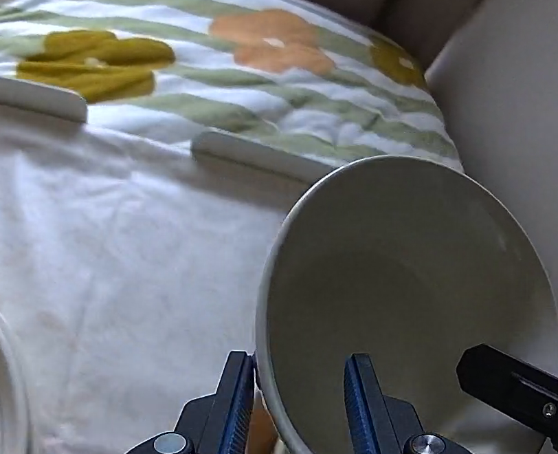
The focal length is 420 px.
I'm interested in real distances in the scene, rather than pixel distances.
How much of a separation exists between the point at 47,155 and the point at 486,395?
14.74 inches

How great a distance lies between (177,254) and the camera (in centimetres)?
34.1

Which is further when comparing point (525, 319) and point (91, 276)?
point (91, 276)

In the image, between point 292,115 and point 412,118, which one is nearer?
point 292,115

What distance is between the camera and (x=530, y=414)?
0.369 feet

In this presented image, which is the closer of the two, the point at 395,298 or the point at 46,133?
the point at 395,298

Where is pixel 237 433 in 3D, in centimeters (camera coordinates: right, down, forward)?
(-0.9, 4.4, 8.4)

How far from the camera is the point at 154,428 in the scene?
0.26m

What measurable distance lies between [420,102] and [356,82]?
203 mm

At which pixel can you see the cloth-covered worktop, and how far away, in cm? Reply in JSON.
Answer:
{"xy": [108, 264], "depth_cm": 31.1}

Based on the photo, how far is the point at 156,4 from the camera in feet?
2.90

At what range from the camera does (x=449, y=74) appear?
124.8 cm

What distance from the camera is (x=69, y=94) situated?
1.158 feet

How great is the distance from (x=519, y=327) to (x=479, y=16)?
1.36m

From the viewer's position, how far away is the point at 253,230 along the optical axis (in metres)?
0.38

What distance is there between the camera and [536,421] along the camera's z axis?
0.363ft

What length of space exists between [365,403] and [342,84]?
0.96 m

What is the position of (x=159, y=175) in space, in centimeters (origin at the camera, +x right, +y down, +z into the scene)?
(-10.8, -4.7, 37.5)
